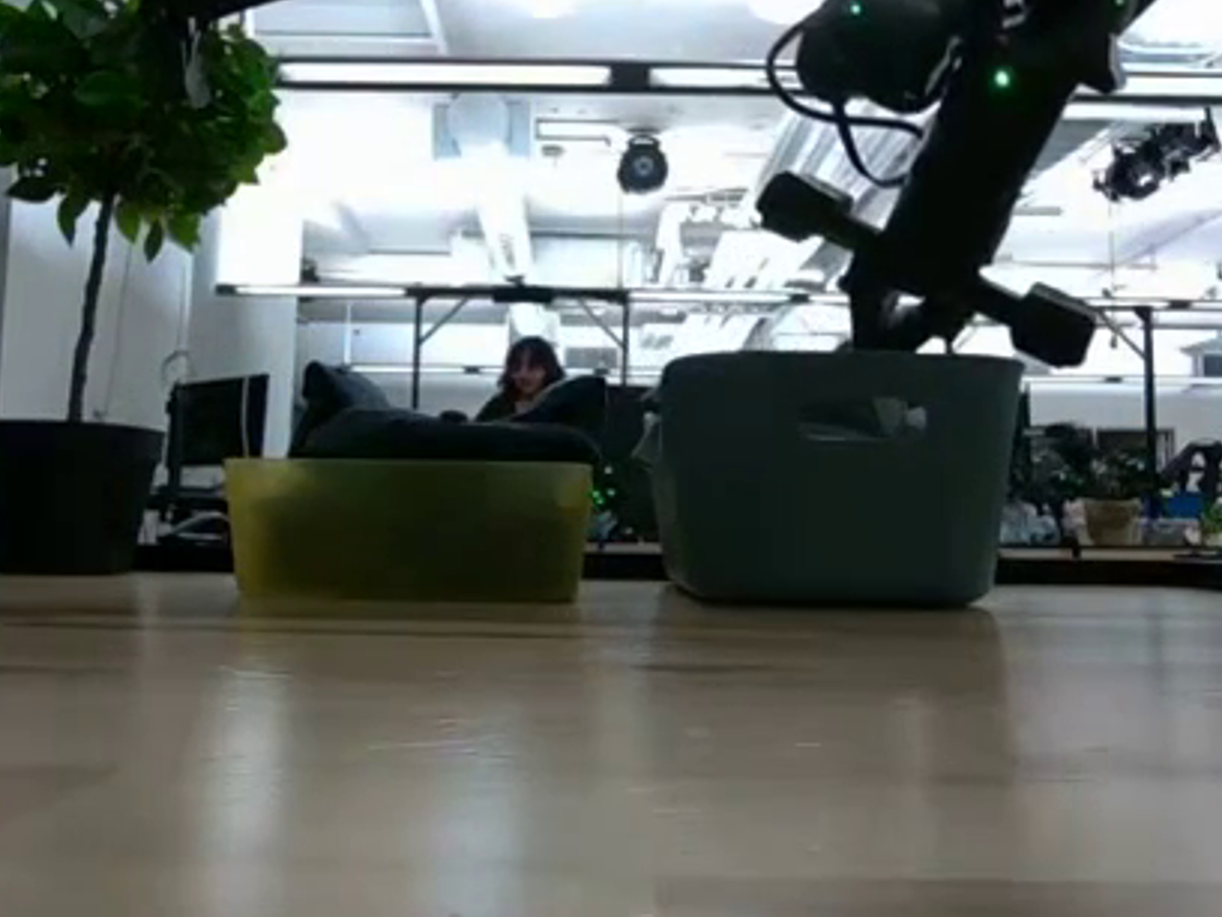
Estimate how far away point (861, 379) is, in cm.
57.7
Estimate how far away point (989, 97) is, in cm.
47.1
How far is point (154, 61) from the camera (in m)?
0.46
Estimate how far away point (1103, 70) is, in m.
0.45
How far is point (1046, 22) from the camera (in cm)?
48.9
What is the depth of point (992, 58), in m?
0.47
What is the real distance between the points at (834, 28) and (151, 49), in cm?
33.5
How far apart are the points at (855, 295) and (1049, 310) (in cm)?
9.8
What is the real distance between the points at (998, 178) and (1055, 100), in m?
0.04
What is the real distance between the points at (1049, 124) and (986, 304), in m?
0.09
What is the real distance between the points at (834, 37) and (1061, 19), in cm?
10.8
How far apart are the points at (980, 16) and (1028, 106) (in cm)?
6.5
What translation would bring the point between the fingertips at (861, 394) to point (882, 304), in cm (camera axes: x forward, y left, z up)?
-5.0, 0.3, 4.8
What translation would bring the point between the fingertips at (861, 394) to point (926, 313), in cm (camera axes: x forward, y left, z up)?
-5.4, -2.1, 4.2
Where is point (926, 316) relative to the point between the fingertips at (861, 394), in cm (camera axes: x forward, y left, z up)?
-5.7, -2.0, 4.0
